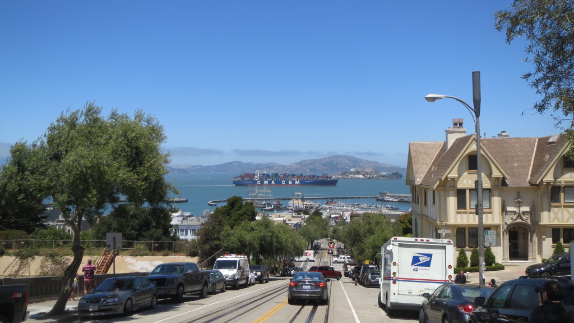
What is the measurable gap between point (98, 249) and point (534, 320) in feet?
122

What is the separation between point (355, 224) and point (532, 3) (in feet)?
162

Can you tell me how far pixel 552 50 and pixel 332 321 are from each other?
10038 mm

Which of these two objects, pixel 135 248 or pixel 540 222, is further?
pixel 135 248

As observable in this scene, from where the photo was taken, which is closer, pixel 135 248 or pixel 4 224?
pixel 135 248

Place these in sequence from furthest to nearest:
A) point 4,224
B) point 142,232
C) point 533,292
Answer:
1. point 142,232
2. point 4,224
3. point 533,292

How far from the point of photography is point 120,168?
1686 cm

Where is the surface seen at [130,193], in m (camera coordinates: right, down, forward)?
(-5.57, 1.14, 17.53)

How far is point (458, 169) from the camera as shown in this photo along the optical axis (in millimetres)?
34031

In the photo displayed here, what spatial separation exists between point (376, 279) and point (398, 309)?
16.4 meters

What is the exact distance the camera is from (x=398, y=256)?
59.2ft

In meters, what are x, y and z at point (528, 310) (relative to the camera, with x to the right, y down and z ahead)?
(4.09, 2.52, 8.32)

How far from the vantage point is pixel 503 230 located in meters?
35.0

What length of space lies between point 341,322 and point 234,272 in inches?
615

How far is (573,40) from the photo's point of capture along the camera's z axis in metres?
11.2

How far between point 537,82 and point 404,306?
29.8 ft

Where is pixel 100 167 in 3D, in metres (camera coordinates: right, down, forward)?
(-5.77, 0.17, 15.22)

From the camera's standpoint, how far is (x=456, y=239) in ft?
114

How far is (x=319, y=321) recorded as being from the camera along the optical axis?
15914 mm

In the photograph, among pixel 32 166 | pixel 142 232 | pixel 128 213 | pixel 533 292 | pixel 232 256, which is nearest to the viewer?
pixel 533 292

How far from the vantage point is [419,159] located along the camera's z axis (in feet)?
138

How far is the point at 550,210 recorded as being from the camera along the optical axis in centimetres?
3400

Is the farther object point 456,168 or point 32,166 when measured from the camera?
point 456,168
